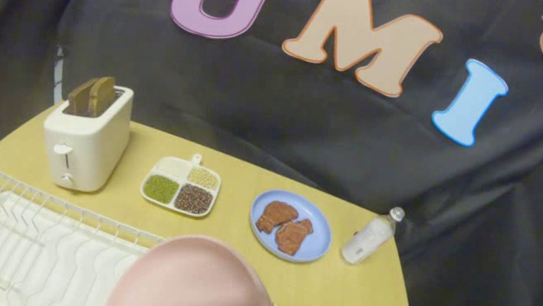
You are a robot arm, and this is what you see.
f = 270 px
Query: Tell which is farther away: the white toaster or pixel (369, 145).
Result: pixel (369, 145)
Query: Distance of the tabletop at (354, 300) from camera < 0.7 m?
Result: Yes
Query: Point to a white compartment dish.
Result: (181, 186)
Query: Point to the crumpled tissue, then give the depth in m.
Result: Not visible
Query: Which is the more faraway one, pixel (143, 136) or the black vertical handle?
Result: Not in this picture
